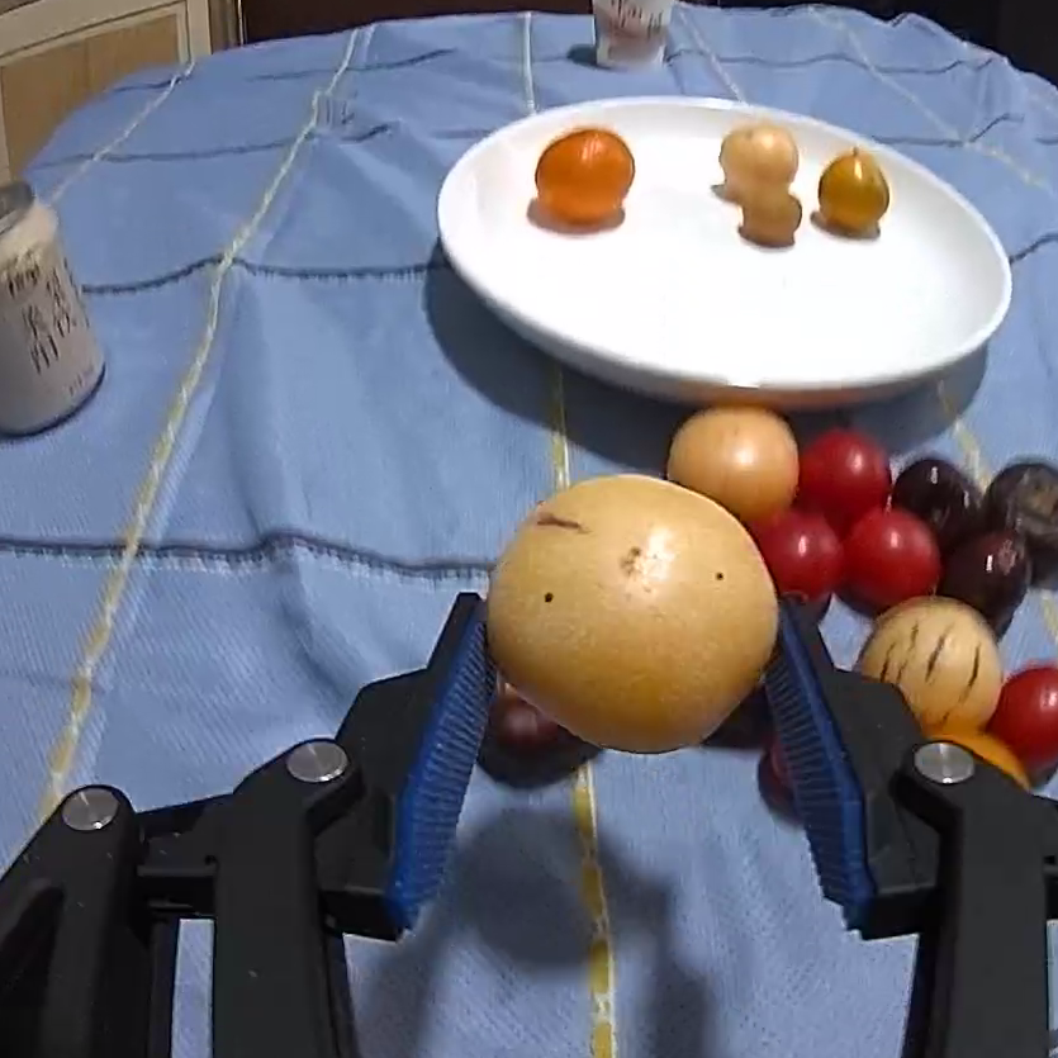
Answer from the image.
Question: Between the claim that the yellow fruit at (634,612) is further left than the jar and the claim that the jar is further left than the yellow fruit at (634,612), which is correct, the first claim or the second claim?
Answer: The second claim.

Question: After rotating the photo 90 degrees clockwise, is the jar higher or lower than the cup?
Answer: Higher.

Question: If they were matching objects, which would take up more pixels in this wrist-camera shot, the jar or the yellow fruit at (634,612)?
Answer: The yellow fruit.

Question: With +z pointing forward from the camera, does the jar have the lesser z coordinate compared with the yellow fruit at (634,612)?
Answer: No.

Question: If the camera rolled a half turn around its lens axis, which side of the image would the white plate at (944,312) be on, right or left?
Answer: Left.

